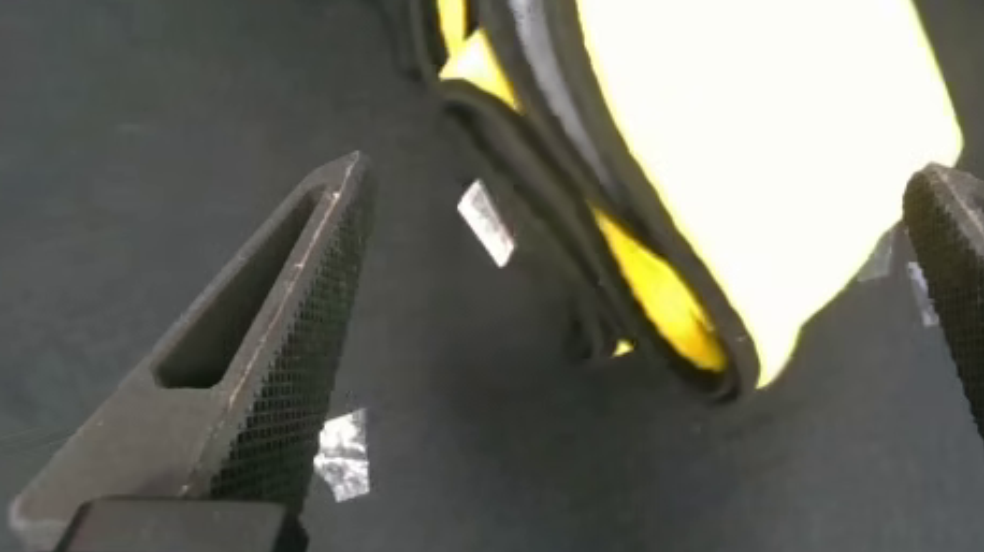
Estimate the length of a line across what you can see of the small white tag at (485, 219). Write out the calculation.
Real size: about 2.4 cm
Endpoints: (467, 192), (510, 256)
Size in the image = sqrt((510 - 467)^2 + (256 - 192)^2) = 77 px
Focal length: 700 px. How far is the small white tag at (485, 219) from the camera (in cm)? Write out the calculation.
Depth = focal length * real size / size in the image = 700 * 2.4 / 77 = 21.8 cm
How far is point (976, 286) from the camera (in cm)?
10.2
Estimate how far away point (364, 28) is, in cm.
20.1
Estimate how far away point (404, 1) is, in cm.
20.1
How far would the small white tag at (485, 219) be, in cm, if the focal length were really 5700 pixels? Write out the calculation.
Depth = focal length * real size / size in the image = 5700 * 2.4 / 77 = 177.7 cm
